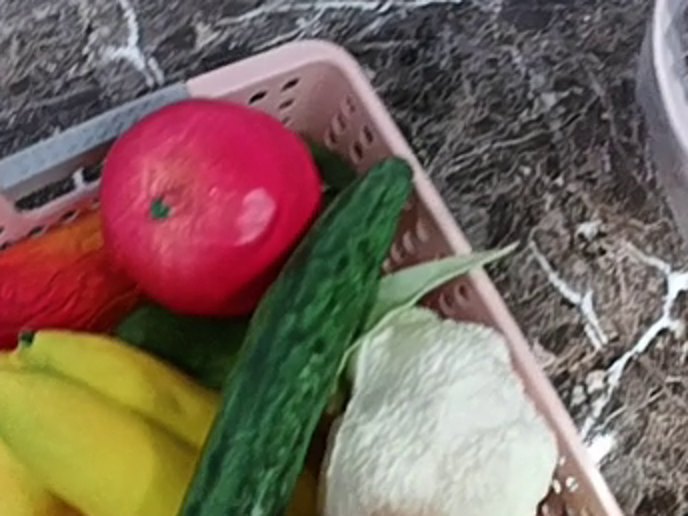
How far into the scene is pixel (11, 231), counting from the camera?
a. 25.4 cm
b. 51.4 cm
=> a.
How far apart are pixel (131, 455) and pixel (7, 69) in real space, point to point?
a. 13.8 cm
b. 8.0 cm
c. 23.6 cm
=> c.
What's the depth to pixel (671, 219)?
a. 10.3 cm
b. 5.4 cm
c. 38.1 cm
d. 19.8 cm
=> c.
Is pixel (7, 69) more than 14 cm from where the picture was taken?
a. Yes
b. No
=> a.
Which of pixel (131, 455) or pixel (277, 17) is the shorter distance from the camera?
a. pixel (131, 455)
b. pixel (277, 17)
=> a.
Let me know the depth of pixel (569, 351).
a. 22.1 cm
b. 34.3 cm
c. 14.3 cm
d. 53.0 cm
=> b.
